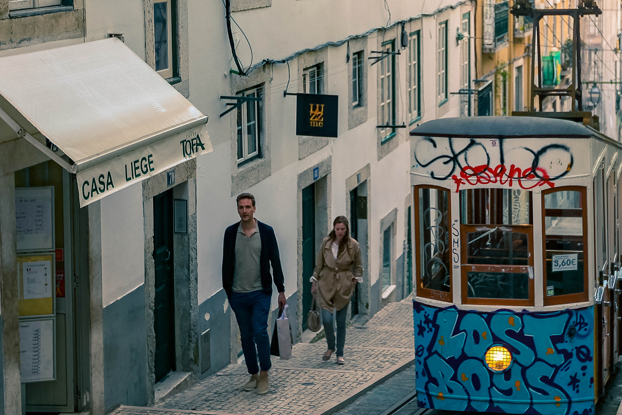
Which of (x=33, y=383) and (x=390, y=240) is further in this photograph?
(x=390, y=240)

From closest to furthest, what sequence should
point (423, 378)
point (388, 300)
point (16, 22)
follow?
point (16, 22) → point (423, 378) → point (388, 300)

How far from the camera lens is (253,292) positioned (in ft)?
37.8

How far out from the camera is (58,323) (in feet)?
34.1

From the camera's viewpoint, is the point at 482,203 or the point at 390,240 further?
the point at 390,240

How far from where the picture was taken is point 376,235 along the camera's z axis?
2010 centimetres

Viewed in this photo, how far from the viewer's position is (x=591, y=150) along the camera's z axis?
10.3 metres

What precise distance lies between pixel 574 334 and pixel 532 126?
6.09 feet

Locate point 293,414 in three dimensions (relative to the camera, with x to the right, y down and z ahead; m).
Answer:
(-0.15, 1.86, 11.12)

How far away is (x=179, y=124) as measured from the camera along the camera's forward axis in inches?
398

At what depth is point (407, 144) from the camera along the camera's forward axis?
71.4ft

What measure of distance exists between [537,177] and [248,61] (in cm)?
473

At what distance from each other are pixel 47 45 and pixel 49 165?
1.08m

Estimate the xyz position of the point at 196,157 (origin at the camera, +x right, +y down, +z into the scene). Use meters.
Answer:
(-1.14, -0.50, 12.20)

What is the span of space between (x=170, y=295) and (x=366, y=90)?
24.7 feet

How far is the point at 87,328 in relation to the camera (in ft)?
34.4

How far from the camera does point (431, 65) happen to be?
79.0ft

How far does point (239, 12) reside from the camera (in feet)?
44.6

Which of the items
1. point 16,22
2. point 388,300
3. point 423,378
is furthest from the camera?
point 388,300

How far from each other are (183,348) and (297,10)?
511 cm

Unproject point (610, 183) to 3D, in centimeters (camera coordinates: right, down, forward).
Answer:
(291, -22, 1152)

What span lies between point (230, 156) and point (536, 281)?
14.5ft

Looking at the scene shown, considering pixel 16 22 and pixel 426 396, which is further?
pixel 426 396
